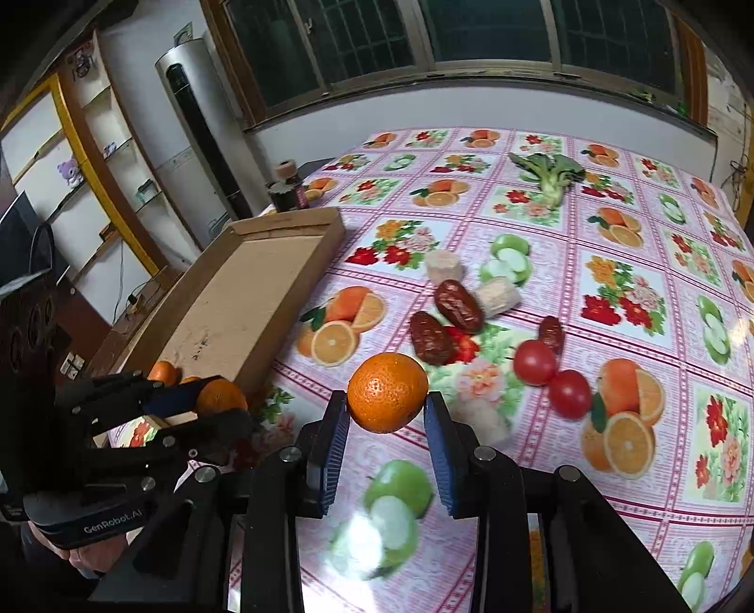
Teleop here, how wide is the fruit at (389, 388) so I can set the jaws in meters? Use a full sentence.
Measured across, the fruit at (389, 388) comes to 0.035m.
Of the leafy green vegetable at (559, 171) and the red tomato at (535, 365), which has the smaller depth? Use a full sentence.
Of the two, the leafy green vegetable at (559, 171) and the red tomato at (535, 365), the one nearest the camera is the red tomato.
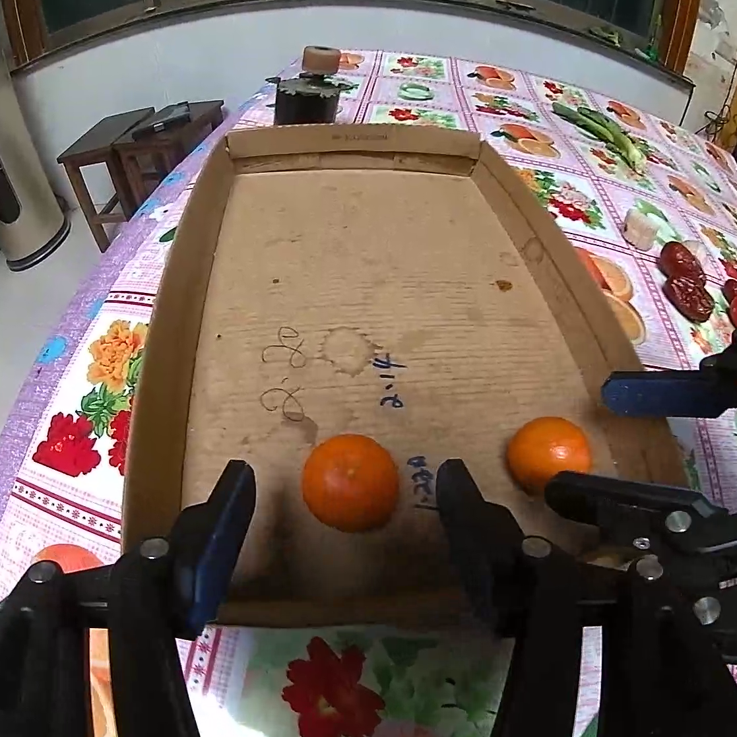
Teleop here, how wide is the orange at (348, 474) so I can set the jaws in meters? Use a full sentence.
Measured across, the orange at (348, 474) comes to 0.032m.
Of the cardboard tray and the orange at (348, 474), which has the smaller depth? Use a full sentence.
Of the two, the cardboard tray and the orange at (348, 474), the one nearest the camera is the orange.
